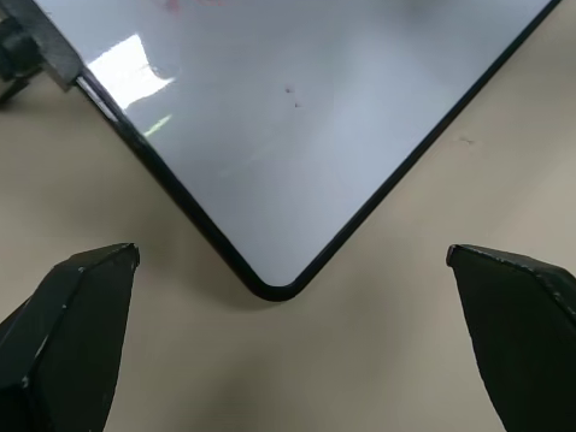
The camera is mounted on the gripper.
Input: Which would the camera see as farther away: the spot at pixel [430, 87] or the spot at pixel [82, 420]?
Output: the spot at pixel [430, 87]
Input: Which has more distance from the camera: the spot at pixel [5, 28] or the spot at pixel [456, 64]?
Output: the spot at pixel [456, 64]
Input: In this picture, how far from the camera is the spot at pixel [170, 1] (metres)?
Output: 0.137 meters
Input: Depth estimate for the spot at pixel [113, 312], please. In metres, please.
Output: 0.085 meters
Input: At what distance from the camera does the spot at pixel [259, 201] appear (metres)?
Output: 0.142 meters
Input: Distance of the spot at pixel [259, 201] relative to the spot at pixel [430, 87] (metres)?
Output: 0.086 meters
